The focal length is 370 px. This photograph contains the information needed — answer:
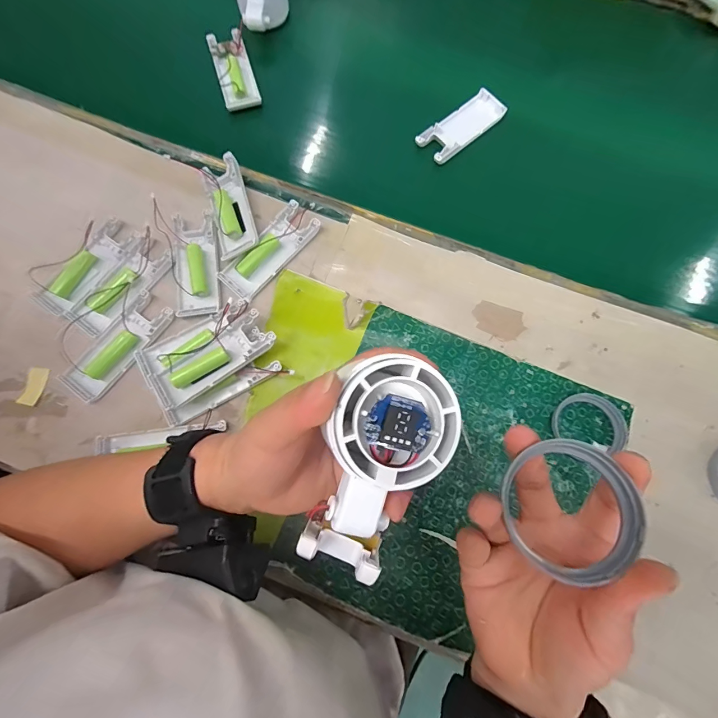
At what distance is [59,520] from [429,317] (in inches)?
12.13

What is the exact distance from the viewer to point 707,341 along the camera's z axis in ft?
1.136

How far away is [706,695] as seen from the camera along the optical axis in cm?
28.2

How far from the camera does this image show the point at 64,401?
327 millimetres

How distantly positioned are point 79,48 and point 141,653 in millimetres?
1224

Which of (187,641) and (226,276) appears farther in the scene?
(226,276)

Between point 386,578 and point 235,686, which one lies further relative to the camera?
point 386,578

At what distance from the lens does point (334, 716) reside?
6.87 inches

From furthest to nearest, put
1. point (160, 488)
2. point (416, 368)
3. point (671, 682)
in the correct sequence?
point (671, 682)
point (160, 488)
point (416, 368)

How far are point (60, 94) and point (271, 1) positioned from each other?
2.486ft

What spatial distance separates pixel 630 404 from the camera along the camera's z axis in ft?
1.088

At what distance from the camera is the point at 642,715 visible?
0.881 feet

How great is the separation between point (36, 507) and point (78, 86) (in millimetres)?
1118

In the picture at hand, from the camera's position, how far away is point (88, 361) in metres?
0.329

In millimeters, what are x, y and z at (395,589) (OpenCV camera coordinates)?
(29, 183, 292)

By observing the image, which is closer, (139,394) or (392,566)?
(392,566)

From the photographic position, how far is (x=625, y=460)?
16.3 centimetres

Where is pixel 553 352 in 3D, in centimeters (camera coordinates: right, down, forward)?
(18.0, -0.6, 34.1)

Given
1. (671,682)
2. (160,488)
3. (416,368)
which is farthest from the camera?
(671,682)

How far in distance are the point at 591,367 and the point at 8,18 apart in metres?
1.179

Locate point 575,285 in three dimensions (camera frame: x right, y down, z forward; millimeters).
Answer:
(214, -73, 364)

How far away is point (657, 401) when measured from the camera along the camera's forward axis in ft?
1.091

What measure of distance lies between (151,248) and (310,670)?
357 millimetres
